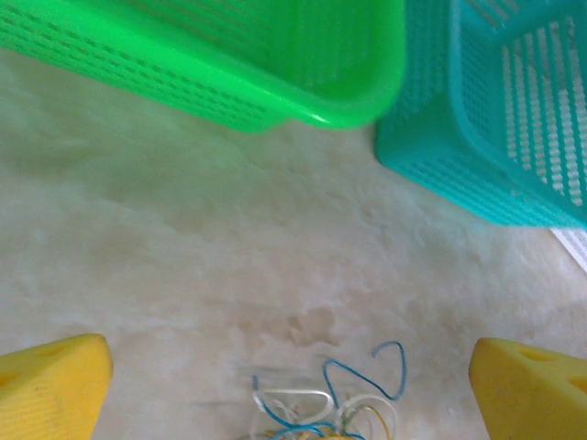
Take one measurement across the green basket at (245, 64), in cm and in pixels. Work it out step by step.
True span ≈ 19.5 cm
Edges: (59, 66), (404, 66)
Span in the image = 404 - 59 = 345 px
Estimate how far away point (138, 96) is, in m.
0.225
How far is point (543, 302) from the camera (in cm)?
42.8
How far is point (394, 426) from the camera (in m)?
0.273
